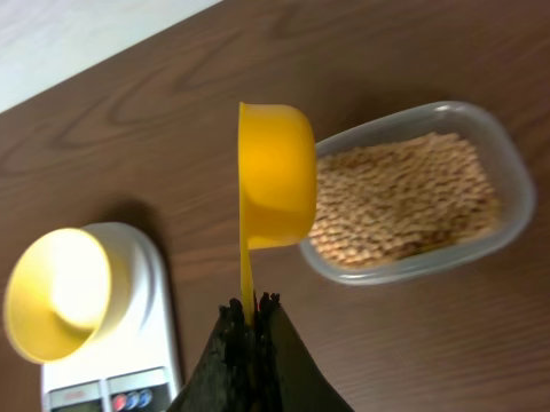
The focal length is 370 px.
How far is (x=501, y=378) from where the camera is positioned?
0.291 metres

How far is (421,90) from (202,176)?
24.1 cm

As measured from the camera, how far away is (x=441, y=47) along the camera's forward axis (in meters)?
0.386

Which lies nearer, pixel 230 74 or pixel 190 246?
pixel 190 246

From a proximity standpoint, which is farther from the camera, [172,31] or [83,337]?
[172,31]

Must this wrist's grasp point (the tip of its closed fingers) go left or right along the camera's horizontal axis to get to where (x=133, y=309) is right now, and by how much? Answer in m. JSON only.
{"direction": "left", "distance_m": 0.126}

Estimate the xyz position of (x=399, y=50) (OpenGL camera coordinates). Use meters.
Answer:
(0.128, 0.161, -0.396)

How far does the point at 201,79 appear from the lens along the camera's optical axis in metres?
0.455

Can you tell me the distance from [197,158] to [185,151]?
0.068ft

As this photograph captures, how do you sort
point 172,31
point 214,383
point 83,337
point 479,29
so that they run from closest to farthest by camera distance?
point 214,383
point 83,337
point 479,29
point 172,31

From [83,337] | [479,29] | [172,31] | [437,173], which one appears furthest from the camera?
[172,31]

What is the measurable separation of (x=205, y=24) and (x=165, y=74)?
0.086m

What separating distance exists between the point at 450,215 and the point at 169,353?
27.0 centimetres

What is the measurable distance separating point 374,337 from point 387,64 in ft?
0.884

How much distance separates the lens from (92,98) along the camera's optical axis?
49.6 centimetres

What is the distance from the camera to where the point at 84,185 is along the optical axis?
0.454 meters

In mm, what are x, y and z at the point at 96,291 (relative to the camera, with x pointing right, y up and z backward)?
(-176, -84, -353)

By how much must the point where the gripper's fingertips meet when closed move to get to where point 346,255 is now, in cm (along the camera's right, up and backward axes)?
(6.1, -0.3, -18.7)

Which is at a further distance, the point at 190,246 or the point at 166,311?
the point at 190,246

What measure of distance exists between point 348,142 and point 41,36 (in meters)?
0.424

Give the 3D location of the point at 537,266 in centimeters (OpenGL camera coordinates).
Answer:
(20.4, -4.7, -30.8)

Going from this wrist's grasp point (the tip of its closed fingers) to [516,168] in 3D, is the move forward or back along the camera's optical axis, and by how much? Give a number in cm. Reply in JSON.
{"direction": "forward", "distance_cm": 17.0}

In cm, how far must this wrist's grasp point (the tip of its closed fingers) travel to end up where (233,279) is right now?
27.7

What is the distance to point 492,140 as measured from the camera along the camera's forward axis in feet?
0.911

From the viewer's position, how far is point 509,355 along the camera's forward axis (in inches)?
11.59

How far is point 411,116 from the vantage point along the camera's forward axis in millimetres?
295

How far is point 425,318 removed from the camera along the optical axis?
0.315 m
